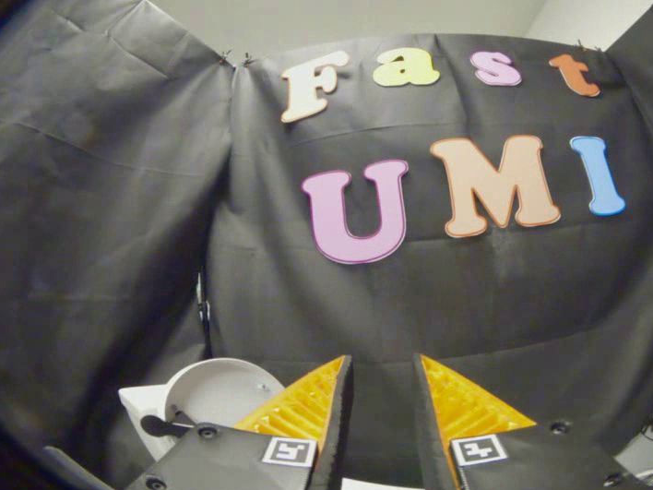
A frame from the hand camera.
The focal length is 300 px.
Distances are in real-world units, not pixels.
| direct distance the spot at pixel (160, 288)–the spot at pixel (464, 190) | 83.1 cm. |
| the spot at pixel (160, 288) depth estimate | 69.6 cm. |
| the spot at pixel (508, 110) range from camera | 71.0 cm. |
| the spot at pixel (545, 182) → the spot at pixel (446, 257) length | 37.1 cm. |
